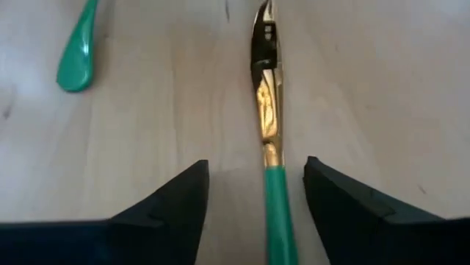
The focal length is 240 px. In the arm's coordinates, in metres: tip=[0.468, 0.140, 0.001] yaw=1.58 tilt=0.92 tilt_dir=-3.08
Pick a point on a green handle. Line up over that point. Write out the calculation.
Green handle: pixel (277, 213)
Spot straight below the gripper: (257, 174)
Error right in the picture ≈ 0.007 m
Error up in the picture ≈ -0.019 m
Picture right, in the arm's axes = (cos(yaw), sin(yaw)) = (cos(1.58), sin(1.58)) = (-0.009, 1.000)
Picture up, in the arm's axes = (-sin(yaw), cos(yaw)) = (-1.000, -0.009)
Move = error right * picture right + error up * picture up = 0.007 * (-0.009, 1.000) + (-0.019) * (-1.000, -0.009) = (0.019, 0.007) m
Goal = tip + move = (0.468, 0.140) + (0.019, 0.007) = (0.487, 0.147) m
Distance to move = sqrt(0.019^2 + 0.007^2) = 0.02025 m
Lined up already (within 0.02 m)? 0.02025 >= 0.02, so no
